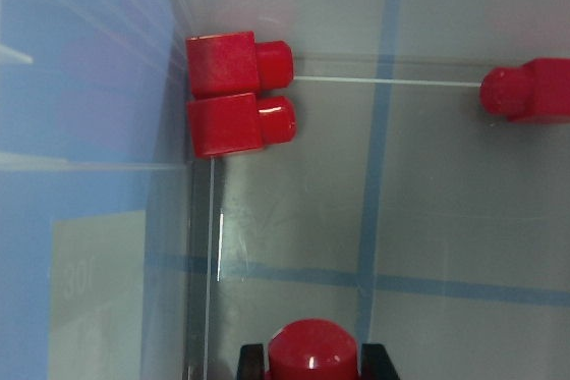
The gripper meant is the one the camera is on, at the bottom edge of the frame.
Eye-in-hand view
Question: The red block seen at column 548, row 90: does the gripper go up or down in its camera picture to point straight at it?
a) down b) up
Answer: b

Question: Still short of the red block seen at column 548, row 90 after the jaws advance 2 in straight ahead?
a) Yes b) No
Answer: a

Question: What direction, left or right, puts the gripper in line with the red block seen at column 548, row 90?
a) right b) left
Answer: a

